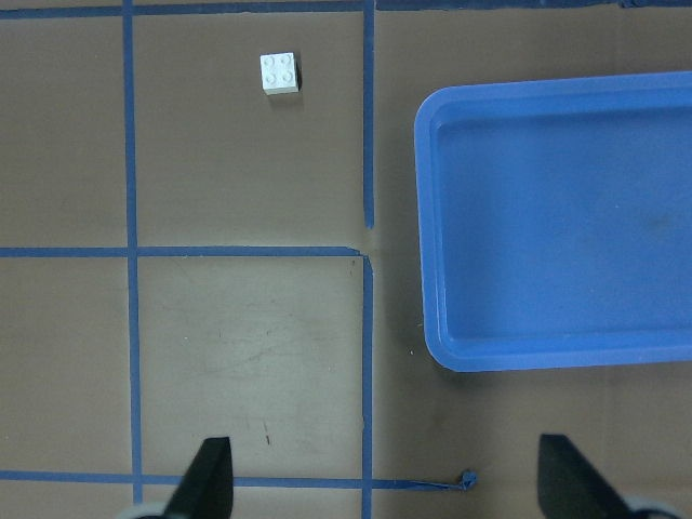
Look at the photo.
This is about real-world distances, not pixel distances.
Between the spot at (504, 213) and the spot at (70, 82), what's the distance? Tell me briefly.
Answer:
That's roughly 451 mm.
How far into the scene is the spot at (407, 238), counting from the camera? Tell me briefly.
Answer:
496 mm or so.
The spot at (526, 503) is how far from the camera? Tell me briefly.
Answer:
Depth: 506 mm.
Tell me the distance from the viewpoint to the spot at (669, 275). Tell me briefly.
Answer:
Looks like 485 mm.
